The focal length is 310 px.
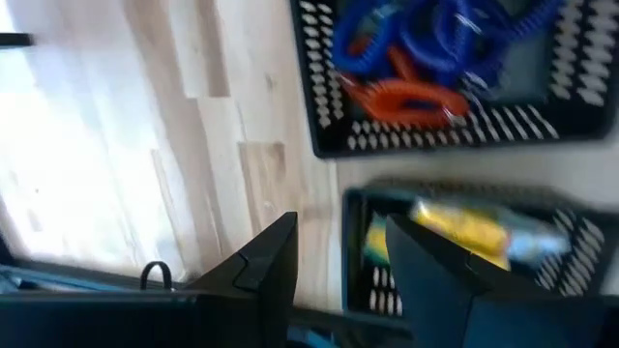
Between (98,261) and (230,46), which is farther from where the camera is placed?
(98,261)

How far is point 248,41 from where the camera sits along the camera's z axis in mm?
241

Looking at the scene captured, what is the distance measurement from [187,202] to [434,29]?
270 millimetres

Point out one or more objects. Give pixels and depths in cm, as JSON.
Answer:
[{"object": "yellow oblong packet", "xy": [464, 227], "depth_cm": 21.6}]

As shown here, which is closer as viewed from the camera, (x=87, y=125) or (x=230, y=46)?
(x=230, y=46)

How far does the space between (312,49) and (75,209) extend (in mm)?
365

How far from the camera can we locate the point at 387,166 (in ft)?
0.81

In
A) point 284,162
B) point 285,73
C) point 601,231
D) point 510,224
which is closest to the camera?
point 601,231

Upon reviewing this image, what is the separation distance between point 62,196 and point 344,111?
367 mm

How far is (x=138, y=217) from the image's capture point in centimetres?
35.3

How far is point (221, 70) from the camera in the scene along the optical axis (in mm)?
257

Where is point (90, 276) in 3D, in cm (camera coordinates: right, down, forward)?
(-29.2, 13.3, 41.0)

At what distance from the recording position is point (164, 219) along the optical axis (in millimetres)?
342

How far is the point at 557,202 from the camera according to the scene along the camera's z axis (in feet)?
0.63

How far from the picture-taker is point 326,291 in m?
0.32

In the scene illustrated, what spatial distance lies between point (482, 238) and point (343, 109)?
13.2 cm

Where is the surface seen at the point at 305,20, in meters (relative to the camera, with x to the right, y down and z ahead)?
(-0.004, -0.090, 0.180)

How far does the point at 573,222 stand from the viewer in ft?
0.62
